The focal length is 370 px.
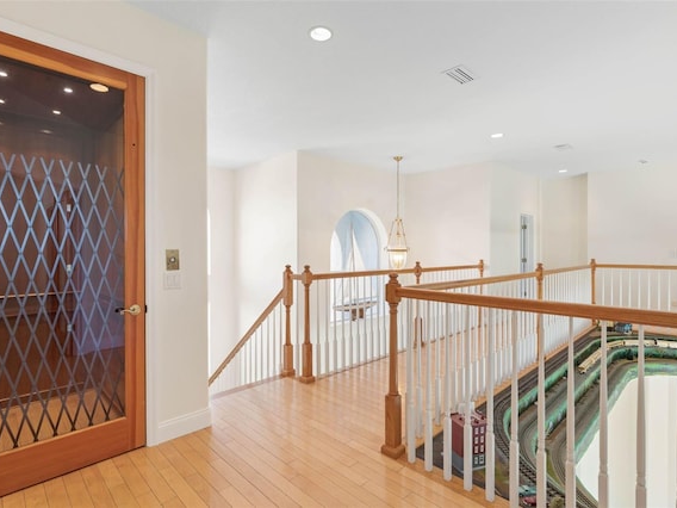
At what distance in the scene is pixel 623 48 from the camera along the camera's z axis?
281cm

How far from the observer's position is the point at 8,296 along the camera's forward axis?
6.48ft

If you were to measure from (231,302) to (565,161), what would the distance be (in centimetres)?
637

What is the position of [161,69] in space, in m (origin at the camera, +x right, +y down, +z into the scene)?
(-1.19, -1.24, 2.45)

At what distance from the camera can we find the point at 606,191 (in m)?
7.32

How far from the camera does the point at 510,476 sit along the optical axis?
71.9 inches

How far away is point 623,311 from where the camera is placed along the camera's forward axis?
1474mm

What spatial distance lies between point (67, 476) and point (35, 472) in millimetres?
161

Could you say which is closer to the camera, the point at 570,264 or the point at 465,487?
the point at 465,487

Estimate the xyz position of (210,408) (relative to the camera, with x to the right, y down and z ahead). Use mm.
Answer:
(-1008, 1212, 2866)

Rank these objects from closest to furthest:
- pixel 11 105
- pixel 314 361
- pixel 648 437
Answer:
pixel 11 105, pixel 314 361, pixel 648 437

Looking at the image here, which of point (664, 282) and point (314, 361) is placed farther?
point (664, 282)

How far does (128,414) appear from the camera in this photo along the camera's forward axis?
7.73 feet

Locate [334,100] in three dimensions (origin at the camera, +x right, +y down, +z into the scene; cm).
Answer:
(-5, -155, 373)

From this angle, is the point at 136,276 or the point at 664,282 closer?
the point at 136,276

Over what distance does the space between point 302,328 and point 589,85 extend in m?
4.36

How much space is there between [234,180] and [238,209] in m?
0.55

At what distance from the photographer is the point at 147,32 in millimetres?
2387

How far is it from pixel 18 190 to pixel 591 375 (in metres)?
5.19

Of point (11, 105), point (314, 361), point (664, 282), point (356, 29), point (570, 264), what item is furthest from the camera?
point (570, 264)

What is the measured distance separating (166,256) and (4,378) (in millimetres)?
1057

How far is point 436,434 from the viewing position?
266cm

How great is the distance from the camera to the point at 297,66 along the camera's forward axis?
3043 millimetres
